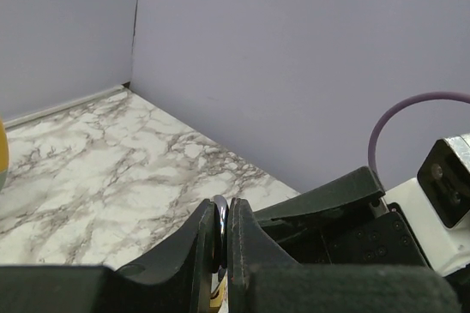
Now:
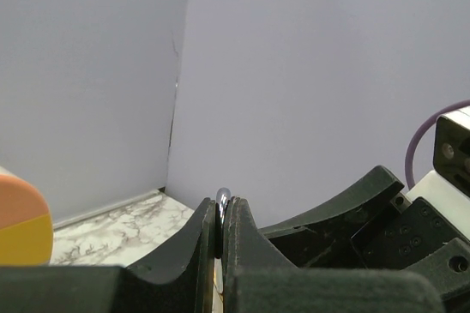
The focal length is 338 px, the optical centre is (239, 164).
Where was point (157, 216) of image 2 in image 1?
[123, 116]
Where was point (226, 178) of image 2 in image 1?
[198, 78]
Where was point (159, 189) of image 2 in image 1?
[124, 85]
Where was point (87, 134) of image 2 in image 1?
[34, 17]
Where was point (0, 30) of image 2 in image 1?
out of view
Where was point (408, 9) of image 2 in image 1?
out of view
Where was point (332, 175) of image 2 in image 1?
[312, 84]
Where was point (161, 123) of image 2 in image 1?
[124, 8]
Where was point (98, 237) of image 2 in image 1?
[59, 139]
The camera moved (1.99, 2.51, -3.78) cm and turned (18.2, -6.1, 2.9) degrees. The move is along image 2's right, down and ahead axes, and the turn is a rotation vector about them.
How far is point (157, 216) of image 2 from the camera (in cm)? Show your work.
In image 1: (123, 116)
Lens distortion: small
Corrected for the turn = (123, 116) rotated by (-18.2, 6.1, -2.9) degrees = (162, 229)
Disparity in y = 229 - 216 = 13 px
Pixels from centre = 229 - 164 = 65 px
Depth = (focal length * move down - pixels from centre * move ahead) / disparity = (338 * 2.51 - 65 * (-3.78)) / 13 = (848.38 - (-245.7)) / 13 = 1094.08 / 13 = 84.2 cm
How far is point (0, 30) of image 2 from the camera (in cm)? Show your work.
In image 1: out of view, so can't triangulate
Estimated depth: about 54.8 cm
